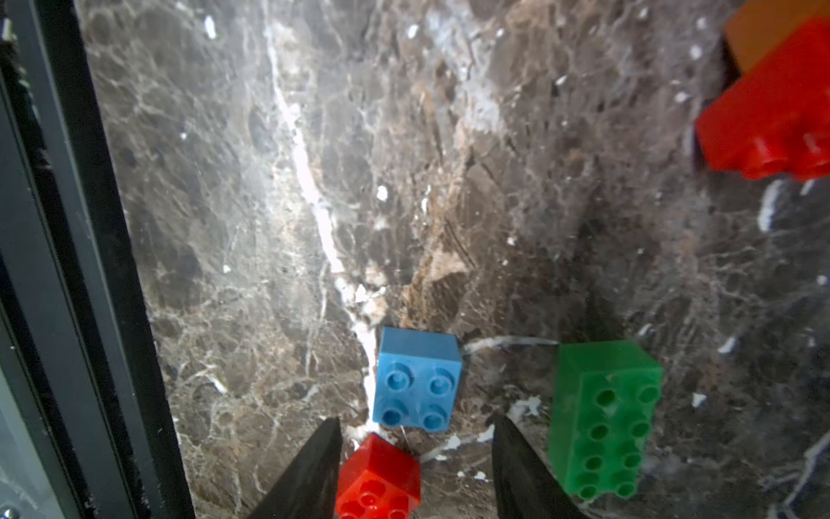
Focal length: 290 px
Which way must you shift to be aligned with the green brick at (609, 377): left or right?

Right.

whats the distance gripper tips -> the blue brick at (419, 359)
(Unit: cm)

2.4 centimeters.

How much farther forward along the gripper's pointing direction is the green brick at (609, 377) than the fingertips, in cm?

2.0 centimeters.

